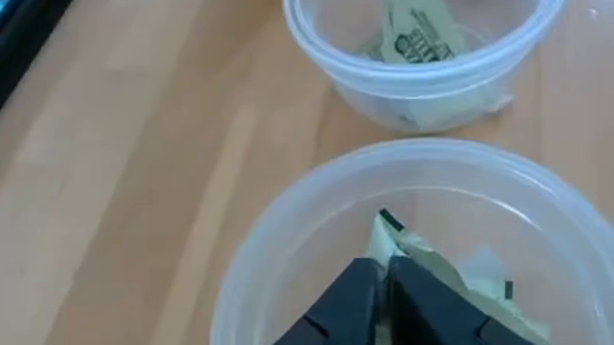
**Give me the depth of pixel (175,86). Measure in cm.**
Close to 26.0 cm.

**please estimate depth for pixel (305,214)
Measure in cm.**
It's about 14.5 cm away.

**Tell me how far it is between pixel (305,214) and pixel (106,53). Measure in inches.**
Estimated: 8.0 in.

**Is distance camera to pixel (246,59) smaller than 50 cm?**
yes

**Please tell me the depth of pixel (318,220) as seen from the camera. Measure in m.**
Roughly 0.149 m.

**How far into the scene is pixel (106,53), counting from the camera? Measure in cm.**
Somewhere near 29.0 cm.

